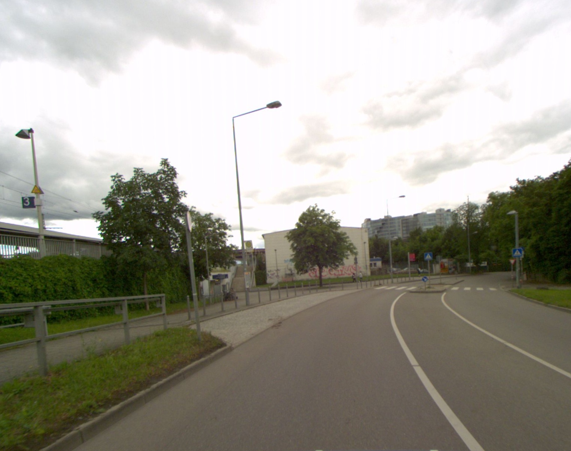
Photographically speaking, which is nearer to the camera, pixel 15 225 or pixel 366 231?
pixel 15 225

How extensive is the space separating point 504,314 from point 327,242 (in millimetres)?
32360

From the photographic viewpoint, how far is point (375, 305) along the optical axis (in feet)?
54.8

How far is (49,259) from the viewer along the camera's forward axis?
15.6 metres

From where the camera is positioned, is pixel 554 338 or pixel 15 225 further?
pixel 15 225

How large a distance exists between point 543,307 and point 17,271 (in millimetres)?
21098

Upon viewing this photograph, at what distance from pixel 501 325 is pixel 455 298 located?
10.1 m

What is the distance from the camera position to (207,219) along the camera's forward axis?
32.6m

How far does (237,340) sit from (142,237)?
12.5 m

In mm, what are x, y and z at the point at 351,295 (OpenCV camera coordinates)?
(5148, 5288, 25189)

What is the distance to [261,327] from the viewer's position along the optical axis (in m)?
11.0

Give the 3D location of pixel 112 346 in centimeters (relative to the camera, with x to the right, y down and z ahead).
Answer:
(-419, 298, 845)

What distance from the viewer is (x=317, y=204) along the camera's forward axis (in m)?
46.1

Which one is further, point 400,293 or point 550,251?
point 550,251

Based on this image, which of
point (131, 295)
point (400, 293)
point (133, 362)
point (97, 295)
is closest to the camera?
point (133, 362)

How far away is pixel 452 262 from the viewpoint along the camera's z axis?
64.2 meters

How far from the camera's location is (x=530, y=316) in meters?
11.5

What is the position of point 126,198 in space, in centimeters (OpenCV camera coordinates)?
(-862, -130, 2027)

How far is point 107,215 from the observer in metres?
20.0

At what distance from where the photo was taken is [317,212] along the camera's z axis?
152ft

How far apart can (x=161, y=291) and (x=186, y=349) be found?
20.7 m

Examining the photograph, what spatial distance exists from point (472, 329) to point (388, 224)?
3313 cm

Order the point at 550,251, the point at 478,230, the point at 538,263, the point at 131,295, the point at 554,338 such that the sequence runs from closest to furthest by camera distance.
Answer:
the point at 554,338, the point at 131,295, the point at 550,251, the point at 538,263, the point at 478,230
